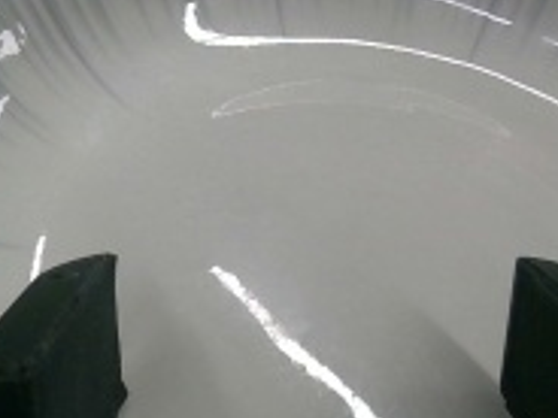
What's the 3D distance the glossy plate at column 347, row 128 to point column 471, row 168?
~30 millimeters

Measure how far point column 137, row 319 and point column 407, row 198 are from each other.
~63 millimeters

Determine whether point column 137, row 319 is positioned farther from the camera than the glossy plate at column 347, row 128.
no

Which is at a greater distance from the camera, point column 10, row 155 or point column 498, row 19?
point column 498, row 19

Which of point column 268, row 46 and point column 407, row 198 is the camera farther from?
point column 268, row 46

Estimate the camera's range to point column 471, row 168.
~150 millimeters

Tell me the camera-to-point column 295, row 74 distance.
~165 millimeters

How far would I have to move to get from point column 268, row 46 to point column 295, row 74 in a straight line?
~10 millimeters

